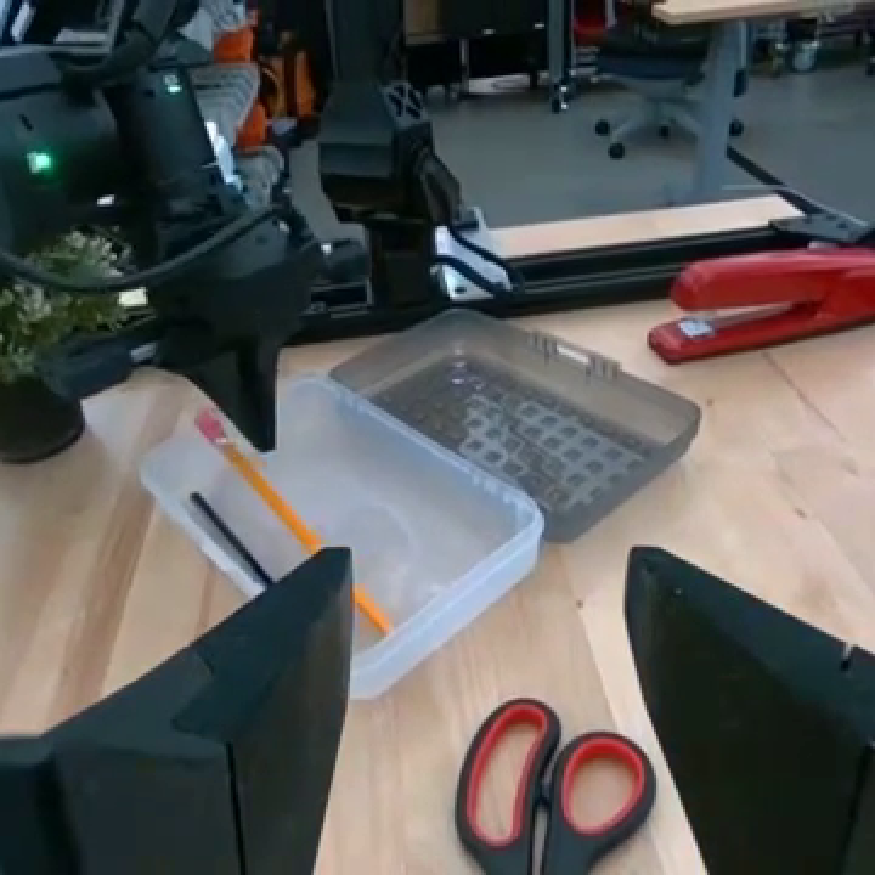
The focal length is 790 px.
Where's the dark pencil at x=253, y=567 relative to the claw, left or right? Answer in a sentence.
To line up with the dark pencil at x=253, y=567, the gripper must shift left.
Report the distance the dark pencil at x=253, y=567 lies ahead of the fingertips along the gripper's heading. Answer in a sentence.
Projected onto the approach axis, the distance from the fingertips to the dark pencil at x=253, y=567 comes to 27.7 centimetres.
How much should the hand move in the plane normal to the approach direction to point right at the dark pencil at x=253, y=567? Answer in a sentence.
The in-plane displacement from the gripper axis to the dark pencil at x=253, y=567 amounts to 9.6 centimetres to the left and 15.7 centimetres down.
